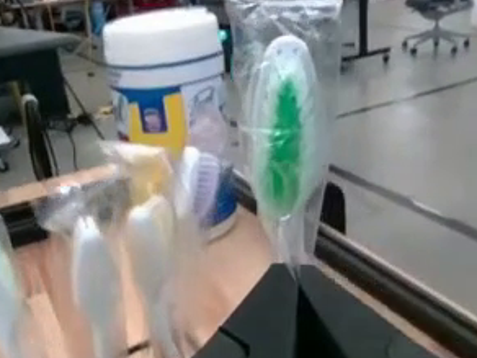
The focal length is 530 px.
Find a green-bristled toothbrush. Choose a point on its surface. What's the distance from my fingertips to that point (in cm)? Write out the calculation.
Where the fingertips would meet: pixel (295, 286), depth ≈ 10.9 cm
Green-bristled toothbrush: pixel (288, 151), depth ≈ 11.4 cm
Forward = object depth - fingertip depth = 11.4 - 10.9 = 0.5 cm
Right of the fingertips ≈ -0.1 cm
Down from the fingertips ≈ -2.8 cm
Total distance = sqrt(forward^2 + right^2 + down^2) = sqrt(0.5^2 + (-0.1)^2 + (-2.8)^2) = 2.8 cm
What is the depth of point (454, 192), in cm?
253.1
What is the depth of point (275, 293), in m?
0.089
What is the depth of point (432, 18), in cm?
551.6
